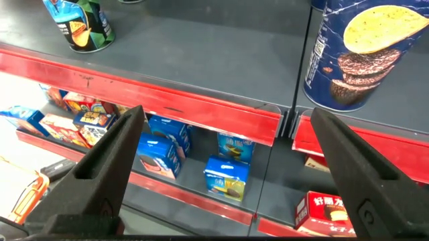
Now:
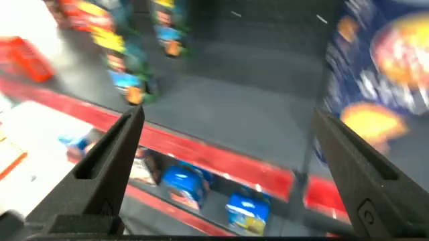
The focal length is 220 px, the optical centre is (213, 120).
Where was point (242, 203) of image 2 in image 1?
[221, 166]
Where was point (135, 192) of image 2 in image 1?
hidden
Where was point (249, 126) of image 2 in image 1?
[227, 66]
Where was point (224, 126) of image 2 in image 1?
[196, 67]
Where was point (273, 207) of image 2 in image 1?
[253, 169]
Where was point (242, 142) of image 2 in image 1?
[220, 83]
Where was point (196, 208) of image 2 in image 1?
[171, 177]
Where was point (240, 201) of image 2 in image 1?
[218, 165]
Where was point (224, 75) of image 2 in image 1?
[196, 15]
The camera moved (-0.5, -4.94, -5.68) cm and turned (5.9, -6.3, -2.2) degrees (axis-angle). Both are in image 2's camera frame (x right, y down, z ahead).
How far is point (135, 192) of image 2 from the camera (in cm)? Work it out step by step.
Match in image 1: hidden, so can't triangulate
Depth ≈ 76.3 cm
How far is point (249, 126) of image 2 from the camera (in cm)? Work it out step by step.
Match in image 1: (227, 66)
Lens distortion: small
With the camera's turn undone = (227, 66) rotated by (-5.9, 6.3, 2.2) degrees = (253, 90)
Disparity in y = 90 - 126 = -36 px
Pixels from centre = 90 - 120 = -30 px
Depth = (focal length * move down - pixels from centre * move ahead) / disparity = (220 * (-4.94) - (-30) * (-5.68)) / (-36) = (-1086.8 - 170.4) / (-36) = -1257.2 / (-36) = 34.9 cm
